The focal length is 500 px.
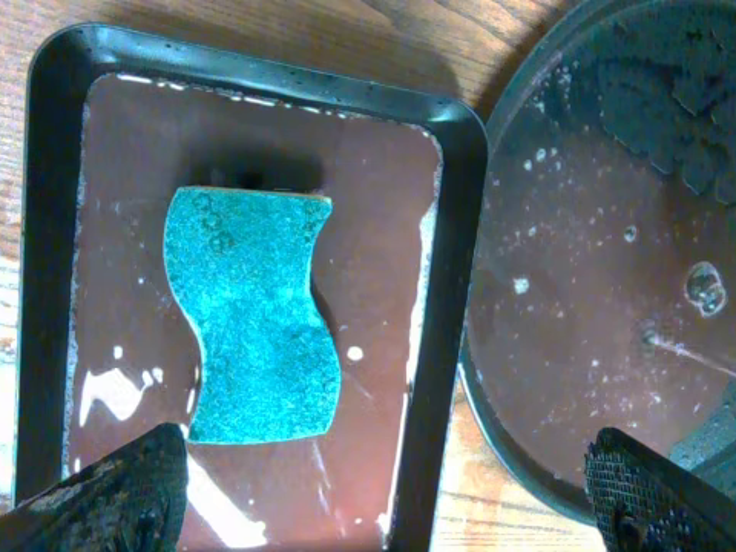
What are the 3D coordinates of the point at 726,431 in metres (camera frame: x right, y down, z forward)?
(0.263, 0.114, 0.352)

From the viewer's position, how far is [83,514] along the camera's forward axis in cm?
6.6

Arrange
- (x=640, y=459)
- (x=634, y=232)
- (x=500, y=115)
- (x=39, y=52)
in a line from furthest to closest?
(x=634, y=232) > (x=500, y=115) > (x=39, y=52) > (x=640, y=459)

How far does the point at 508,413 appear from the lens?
300 millimetres

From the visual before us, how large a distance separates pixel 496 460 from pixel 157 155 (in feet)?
0.845

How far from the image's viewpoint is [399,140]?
10.22 inches

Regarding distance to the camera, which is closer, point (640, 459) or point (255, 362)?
point (640, 459)

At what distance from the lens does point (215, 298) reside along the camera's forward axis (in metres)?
0.218

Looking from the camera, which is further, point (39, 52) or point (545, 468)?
point (545, 468)

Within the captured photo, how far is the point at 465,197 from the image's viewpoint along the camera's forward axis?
25.9 cm

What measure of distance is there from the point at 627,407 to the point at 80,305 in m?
0.328

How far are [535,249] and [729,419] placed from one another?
0.710 ft

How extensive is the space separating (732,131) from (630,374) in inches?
6.73

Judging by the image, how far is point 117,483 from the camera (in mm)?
73

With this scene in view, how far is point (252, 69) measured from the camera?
219 millimetres

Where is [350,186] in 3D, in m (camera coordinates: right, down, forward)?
(-0.009, -0.046, 0.256)

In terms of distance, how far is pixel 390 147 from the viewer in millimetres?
259
